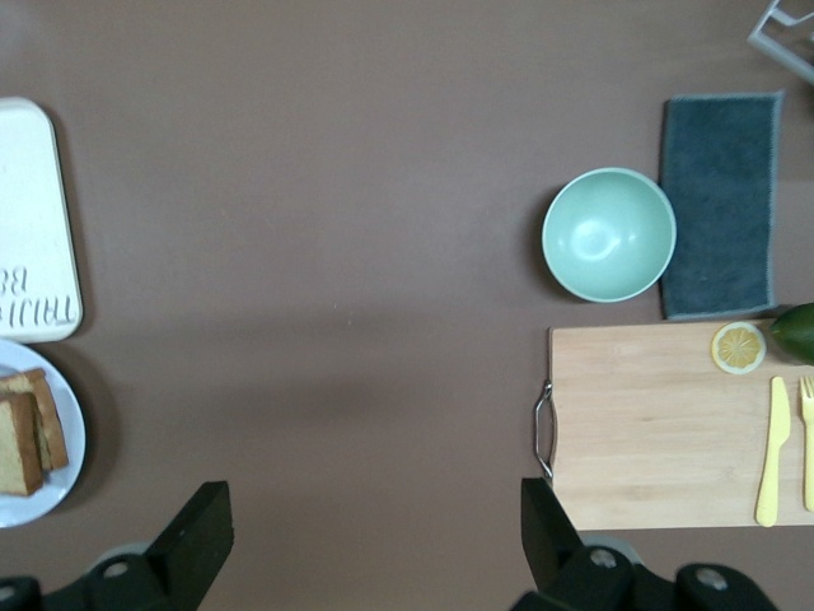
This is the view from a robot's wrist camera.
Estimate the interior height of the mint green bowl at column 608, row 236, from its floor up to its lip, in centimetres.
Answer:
3.8
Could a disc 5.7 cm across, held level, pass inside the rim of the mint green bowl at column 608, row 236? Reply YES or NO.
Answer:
YES
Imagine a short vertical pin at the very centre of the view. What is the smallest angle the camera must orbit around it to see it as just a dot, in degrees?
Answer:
5
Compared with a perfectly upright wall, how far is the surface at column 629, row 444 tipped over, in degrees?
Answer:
89
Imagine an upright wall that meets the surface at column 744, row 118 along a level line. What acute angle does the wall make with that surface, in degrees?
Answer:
90
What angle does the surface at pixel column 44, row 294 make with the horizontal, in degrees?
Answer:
1
